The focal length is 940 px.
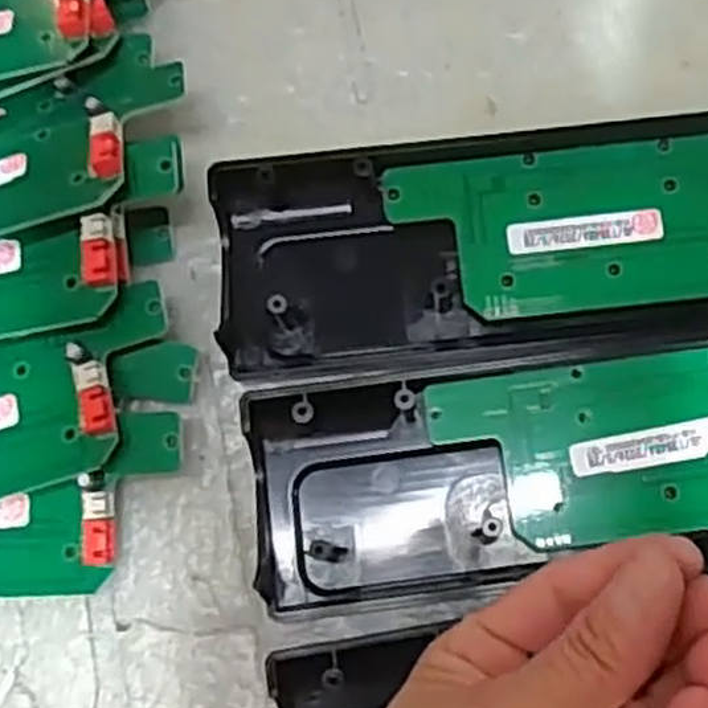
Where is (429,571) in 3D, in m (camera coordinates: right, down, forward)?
(0.024, 0.067, 0.285)

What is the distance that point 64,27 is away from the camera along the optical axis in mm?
310

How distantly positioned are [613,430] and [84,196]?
0.175 meters

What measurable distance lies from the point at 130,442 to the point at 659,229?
17.8 cm

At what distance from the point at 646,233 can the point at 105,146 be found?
16.8cm

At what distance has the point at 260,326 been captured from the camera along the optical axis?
30.6 cm

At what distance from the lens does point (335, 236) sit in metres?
0.314

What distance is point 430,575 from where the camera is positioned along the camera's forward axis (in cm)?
28.5

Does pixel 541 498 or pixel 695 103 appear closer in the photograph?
pixel 541 498

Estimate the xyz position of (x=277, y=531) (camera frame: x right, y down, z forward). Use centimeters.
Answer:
(-2.3, 5.5, 29.0)

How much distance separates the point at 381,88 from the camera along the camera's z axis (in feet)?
1.077

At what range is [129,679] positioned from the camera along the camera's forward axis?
29.3 cm

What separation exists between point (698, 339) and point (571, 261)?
47mm

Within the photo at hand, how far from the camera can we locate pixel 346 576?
288mm

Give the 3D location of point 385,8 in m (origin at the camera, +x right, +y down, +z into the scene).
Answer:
(0.012, -0.122, 0.336)

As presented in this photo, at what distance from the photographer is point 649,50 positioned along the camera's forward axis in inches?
12.51

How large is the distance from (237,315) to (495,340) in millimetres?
83

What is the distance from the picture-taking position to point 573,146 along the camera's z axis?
305 mm

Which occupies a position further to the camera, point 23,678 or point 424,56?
point 424,56

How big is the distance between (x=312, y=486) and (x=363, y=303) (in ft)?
0.203
